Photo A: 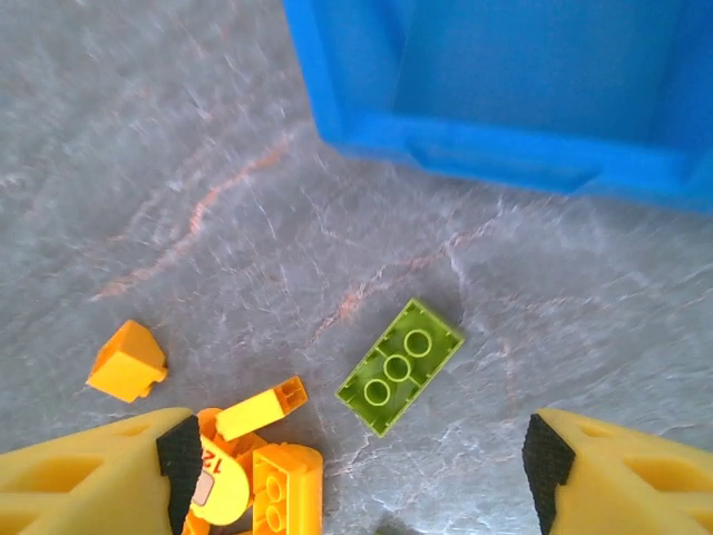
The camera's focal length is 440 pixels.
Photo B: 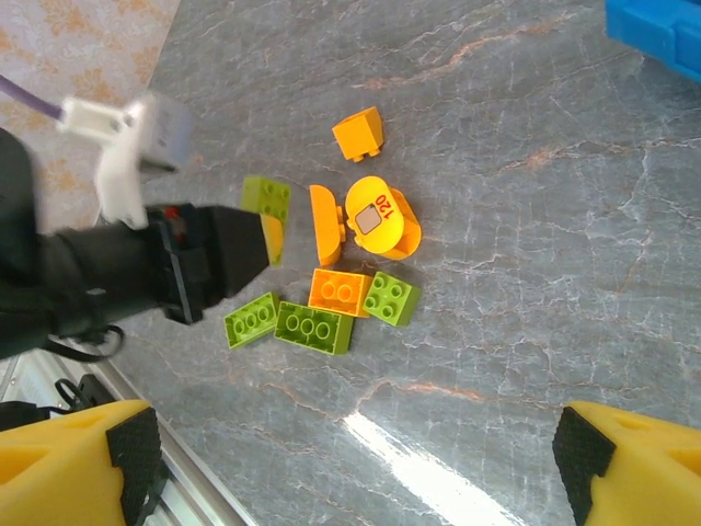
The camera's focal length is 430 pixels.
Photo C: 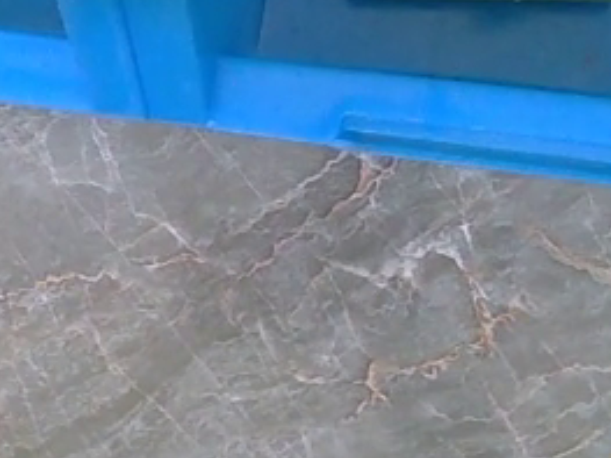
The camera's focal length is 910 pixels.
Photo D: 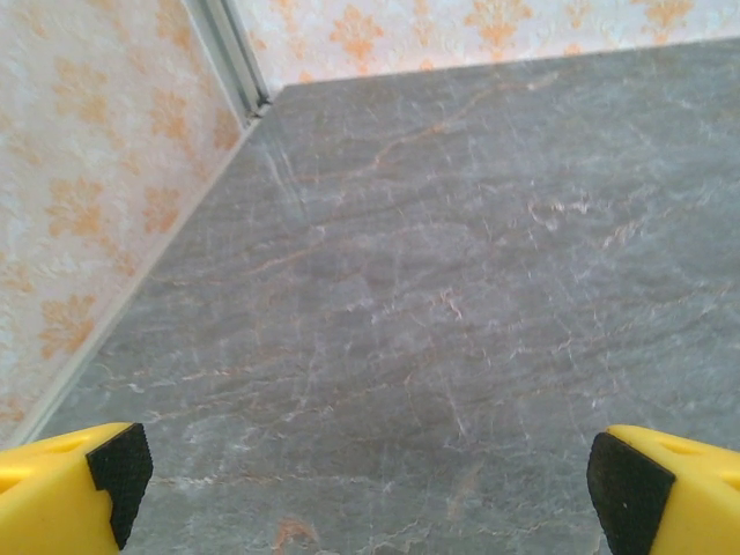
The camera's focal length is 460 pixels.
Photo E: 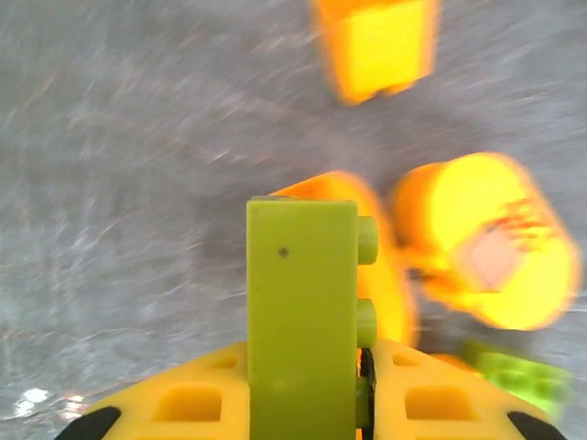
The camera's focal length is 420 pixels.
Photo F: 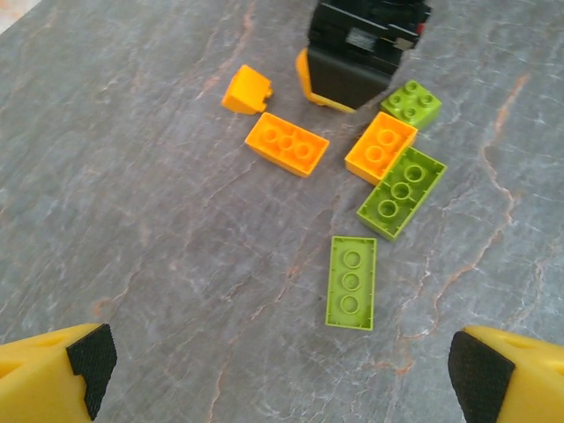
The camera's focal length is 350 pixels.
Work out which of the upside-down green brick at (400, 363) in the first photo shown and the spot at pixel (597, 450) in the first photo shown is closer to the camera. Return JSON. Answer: {"estimate": "spot at pixel (597, 450) in the first photo shown"}
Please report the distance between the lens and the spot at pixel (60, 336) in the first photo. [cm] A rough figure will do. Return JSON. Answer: {"estimate_cm": 30}
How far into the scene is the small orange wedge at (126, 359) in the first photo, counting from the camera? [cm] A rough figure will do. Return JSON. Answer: {"estimate_cm": 25}
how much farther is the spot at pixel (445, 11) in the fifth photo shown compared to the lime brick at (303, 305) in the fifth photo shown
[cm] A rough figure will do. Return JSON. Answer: {"estimate_cm": 9}
